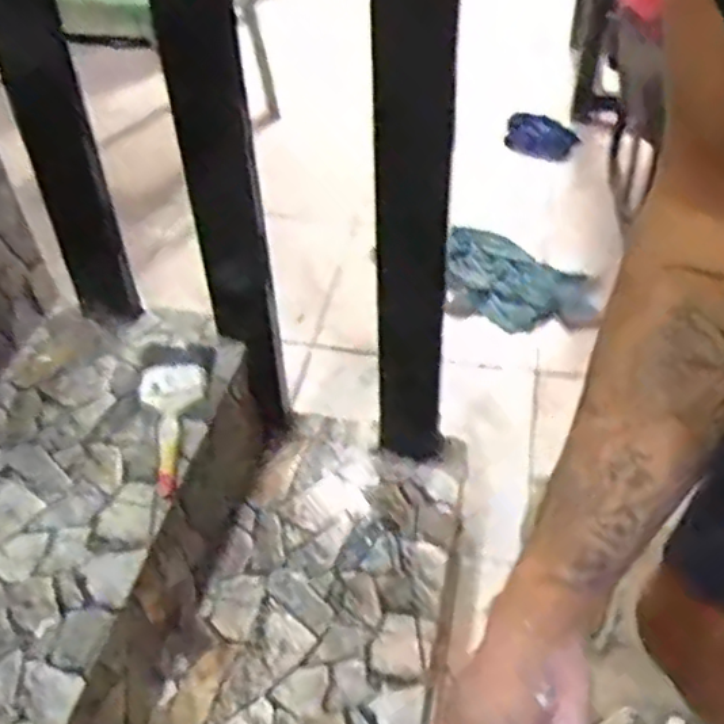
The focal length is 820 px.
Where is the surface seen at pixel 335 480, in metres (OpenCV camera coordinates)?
(-0.034, 0.153, 1.046)

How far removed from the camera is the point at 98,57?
2.354 meters

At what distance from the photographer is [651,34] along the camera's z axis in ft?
5.197

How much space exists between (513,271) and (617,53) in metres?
0.480

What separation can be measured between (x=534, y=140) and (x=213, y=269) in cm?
123.4

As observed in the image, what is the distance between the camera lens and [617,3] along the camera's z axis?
1.580 meters

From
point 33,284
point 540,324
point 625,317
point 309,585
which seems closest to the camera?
point 625,317

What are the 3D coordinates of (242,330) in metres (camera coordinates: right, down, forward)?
(-0.157, -0.042, 1.067)

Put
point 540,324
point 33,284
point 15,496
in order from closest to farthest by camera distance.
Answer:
1. point 15,496
2. point 33,284
3. point 540,324

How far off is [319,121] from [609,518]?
4.111 feet

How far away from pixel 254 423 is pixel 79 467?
0.283m

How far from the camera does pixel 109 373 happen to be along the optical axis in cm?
96.8

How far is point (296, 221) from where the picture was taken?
5.133ft

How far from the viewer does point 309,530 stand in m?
0.987

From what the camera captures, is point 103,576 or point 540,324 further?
point 540,324

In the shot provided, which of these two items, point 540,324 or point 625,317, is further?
point 540,324

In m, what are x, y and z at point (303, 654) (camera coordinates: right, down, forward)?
(-0.064, 0.315, 0.872)

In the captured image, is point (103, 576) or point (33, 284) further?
point (33, 284)

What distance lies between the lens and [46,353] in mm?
1015

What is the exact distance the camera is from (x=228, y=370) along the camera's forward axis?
3.149 ft

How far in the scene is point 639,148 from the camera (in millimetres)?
1717

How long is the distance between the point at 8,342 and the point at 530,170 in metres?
1.388

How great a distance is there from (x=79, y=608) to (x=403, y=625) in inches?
13.82
